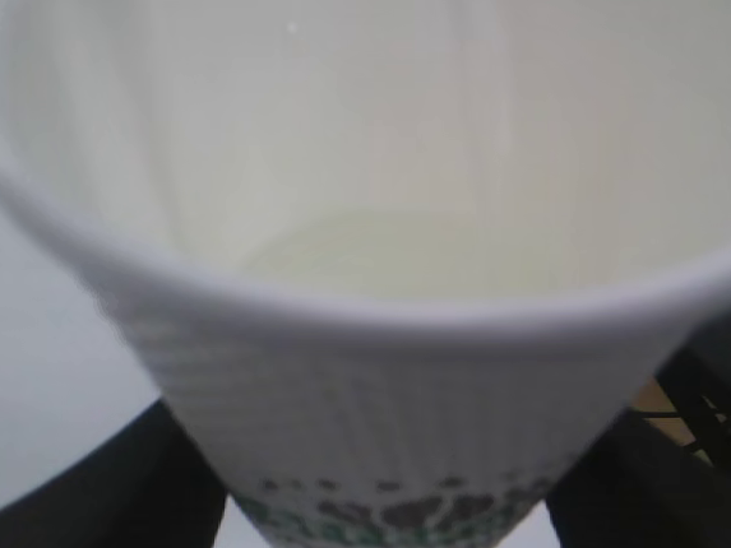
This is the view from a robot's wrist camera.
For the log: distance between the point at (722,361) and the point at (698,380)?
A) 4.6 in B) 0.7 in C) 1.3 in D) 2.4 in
B)
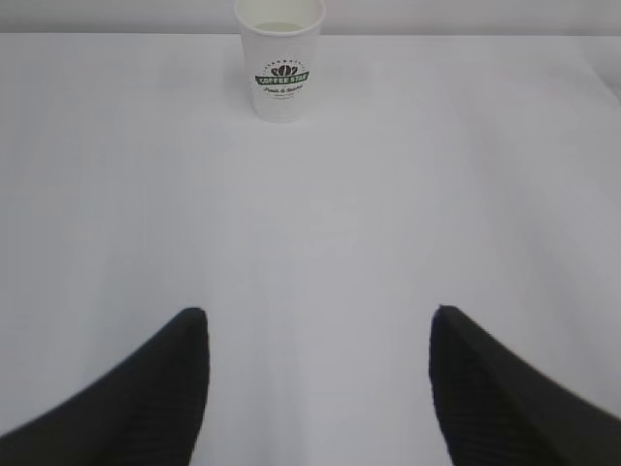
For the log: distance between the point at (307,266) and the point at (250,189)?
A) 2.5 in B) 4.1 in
B)
